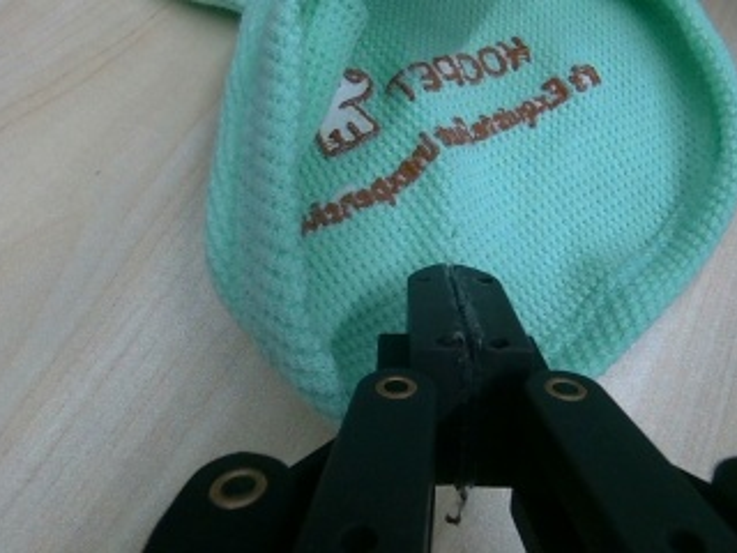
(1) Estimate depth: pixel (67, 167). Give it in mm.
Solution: 120 mm
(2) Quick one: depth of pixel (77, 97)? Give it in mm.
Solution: 126 mm
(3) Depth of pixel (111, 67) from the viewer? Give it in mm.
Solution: 129 mm
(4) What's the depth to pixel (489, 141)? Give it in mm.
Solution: 126 mm
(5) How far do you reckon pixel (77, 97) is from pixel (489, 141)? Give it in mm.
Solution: 102 mm
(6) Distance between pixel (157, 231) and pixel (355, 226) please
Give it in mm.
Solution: 45 mm
